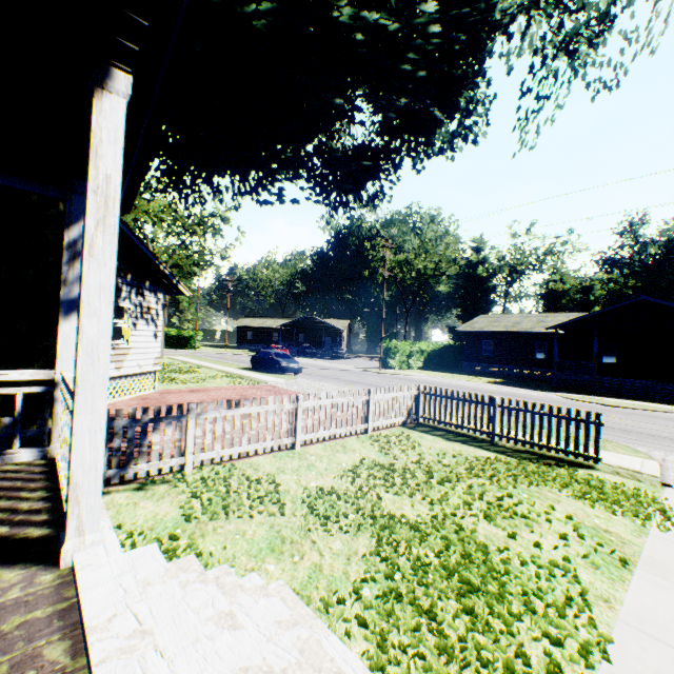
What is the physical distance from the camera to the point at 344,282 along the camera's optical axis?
232 feet

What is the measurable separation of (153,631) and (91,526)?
1045 mm

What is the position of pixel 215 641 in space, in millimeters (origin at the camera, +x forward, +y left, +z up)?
(2035, 735, -1841)

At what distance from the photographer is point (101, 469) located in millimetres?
2438

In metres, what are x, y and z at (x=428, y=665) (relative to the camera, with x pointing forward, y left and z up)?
(2.73, -0.74, -2.66)

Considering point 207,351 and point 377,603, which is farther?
point 207,351

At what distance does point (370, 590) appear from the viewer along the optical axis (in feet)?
11.7

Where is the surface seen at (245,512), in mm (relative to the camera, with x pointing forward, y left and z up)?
(4996, 1351, -2600)

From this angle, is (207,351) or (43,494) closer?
(43,494)

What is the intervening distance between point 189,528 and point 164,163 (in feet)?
29.0

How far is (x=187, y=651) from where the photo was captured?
69.1 inches

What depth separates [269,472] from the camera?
6.57 m

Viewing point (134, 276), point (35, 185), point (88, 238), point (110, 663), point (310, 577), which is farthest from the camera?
point (134, 276)

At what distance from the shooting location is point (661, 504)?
19.5 ft

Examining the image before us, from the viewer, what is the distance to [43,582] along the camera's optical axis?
215cm

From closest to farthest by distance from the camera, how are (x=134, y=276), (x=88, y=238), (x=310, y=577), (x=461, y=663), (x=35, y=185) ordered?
(x=88, y=238), (x=461, y=663), (x=310, y=577), (x=35, y=185), (x=134, y=276)

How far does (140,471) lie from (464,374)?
31.6 metres

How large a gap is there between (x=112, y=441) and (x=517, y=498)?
28.4 ft

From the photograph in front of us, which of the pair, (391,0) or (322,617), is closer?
(322,617)

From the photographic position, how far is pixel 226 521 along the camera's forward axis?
4.75m

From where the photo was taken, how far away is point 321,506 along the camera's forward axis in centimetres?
535

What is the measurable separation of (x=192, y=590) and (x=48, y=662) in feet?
2.95

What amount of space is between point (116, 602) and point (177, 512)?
3.35m
